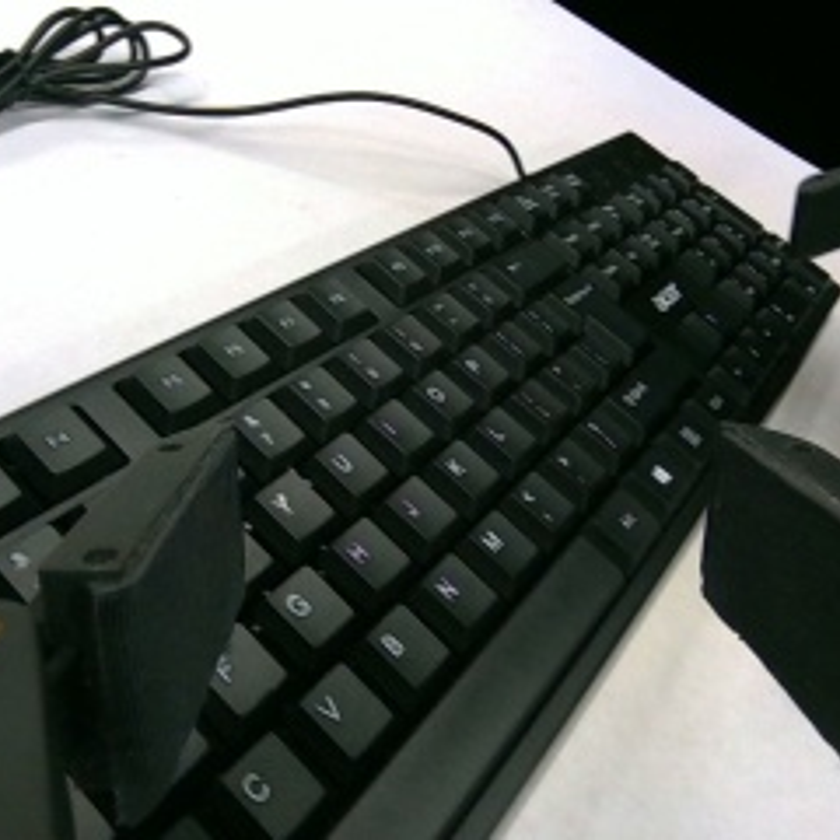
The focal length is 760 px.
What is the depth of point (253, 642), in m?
0.144
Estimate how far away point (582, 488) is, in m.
0.201
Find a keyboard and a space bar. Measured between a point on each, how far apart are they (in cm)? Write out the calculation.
Keyboard: pixel (477, 390), depth ≈ 21.2 cm
Space bar: pixel (414, 799), depth ≈ 13.9 cm
Offset in the image plane ≈ 8.0 cm
Depth offset = 21.2 - 13.9 = 7.3 cm
Distance = sqrt(offset in the image plane^2 + depth offset^2) = sqrt(8.0^2 + 7.3^2) = 10.8 cm
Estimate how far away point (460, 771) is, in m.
0.145
